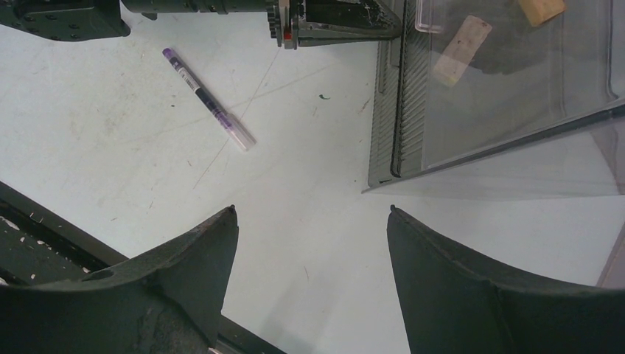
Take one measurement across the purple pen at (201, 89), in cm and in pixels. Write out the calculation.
Actual size ≈ 14.0 cm
Edges: (166, 48), (250, 147)
Size in pixels = √((250 − 166)² + (147 − 48)²) = 130 px
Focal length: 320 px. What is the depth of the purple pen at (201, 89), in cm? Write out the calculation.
Distance from the camera = focal length × actual size / size in pixels = 320 × 14.0 / 130 = 34.5 cm
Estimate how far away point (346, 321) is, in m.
0.33
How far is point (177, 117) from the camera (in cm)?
34.0
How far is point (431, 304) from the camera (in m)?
0.09
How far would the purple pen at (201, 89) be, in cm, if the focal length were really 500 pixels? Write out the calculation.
Distance from the camera = focal length × actual size / size in pixels = 500 × 14.0 / 130 = 53.8 cm
